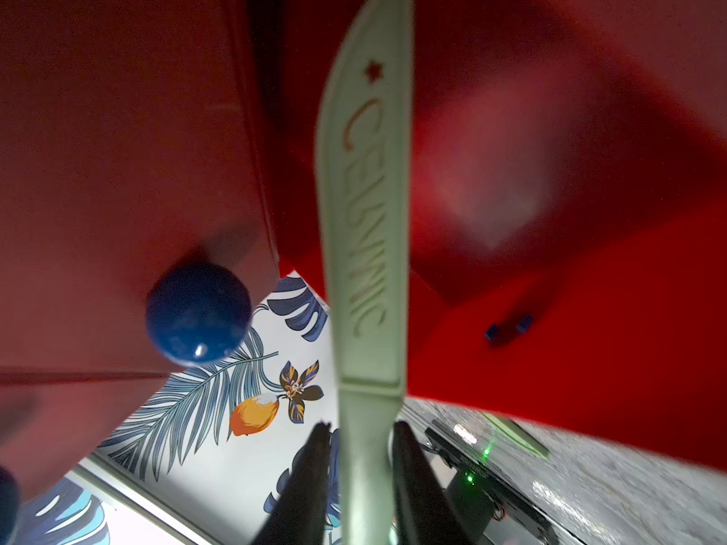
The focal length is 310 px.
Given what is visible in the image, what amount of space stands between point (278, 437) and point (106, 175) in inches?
24.94

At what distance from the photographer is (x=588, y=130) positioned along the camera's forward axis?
8.3cm

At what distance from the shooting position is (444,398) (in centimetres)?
11.2

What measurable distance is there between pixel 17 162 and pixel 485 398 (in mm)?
111

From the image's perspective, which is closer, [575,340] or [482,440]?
[575,340]

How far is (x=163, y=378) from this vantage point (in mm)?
152

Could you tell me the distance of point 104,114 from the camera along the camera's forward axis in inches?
1.87

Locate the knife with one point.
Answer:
[365, 211]

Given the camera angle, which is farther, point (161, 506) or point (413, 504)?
point (161, 506)

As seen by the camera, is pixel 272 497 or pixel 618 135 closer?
pixel 618 135

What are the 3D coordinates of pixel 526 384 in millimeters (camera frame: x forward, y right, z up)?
(83, 44, -28)

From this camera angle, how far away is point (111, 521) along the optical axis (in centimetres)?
46.2

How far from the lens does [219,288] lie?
9.2 cm

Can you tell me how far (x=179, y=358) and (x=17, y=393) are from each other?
37 millimetres

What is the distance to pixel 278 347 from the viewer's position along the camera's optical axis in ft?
1.896

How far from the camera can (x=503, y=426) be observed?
26.5 centimetres

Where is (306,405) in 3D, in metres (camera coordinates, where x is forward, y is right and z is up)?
(0.620, -0.114, -0.249)
